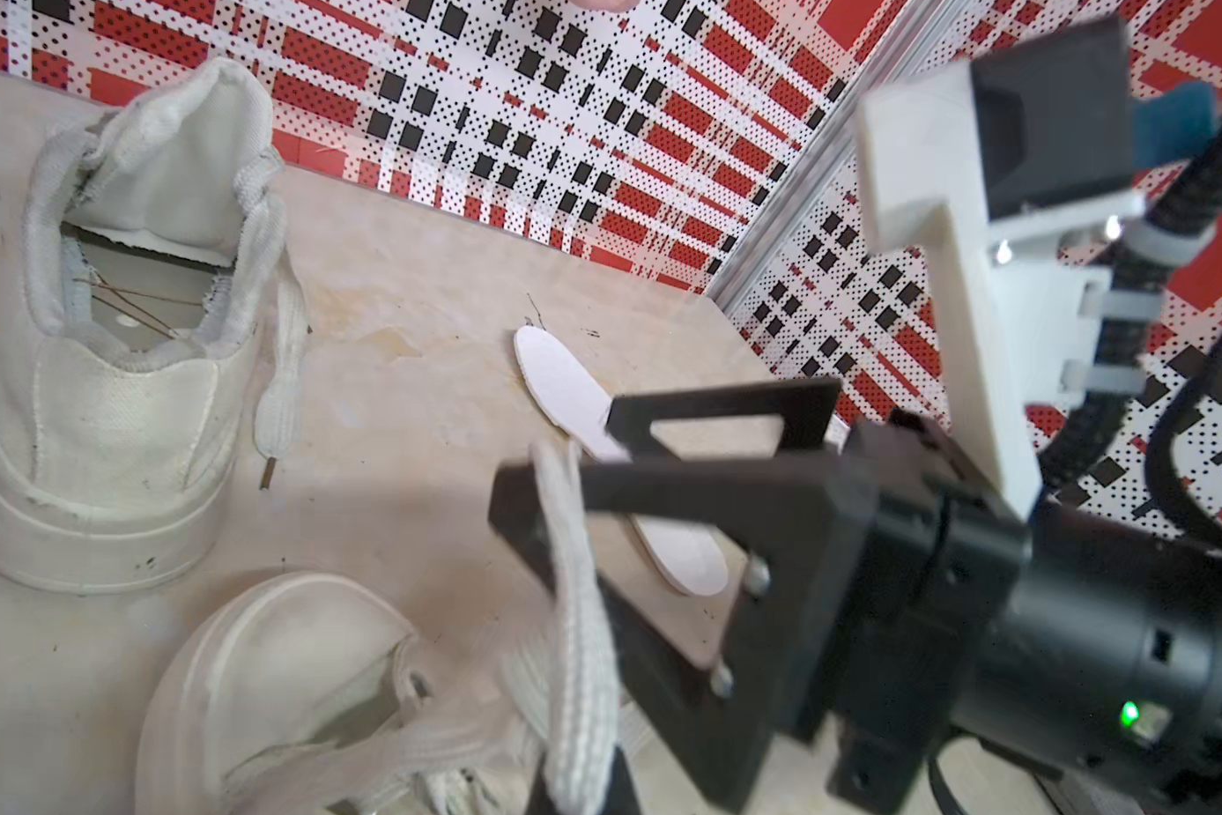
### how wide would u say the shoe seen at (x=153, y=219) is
About 117mm.

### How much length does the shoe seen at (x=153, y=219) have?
About 194mm.

